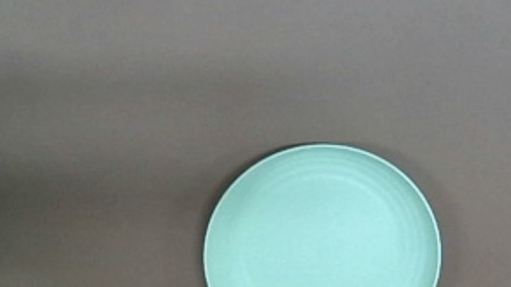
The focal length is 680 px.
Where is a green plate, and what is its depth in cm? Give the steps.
Position in the image: (322, 256)
Edge pixels: (203, 255), (441, 255)
Size in the image = 441 − 203 = 238 px
True size ≈ 22.7 cm
Depth = focal length × true size ÷ size in the image = 680 × 22.7 ÷ 238 = 64.9 cm
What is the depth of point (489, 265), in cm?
67.4
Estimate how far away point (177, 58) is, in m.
0.622
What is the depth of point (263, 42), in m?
0.622
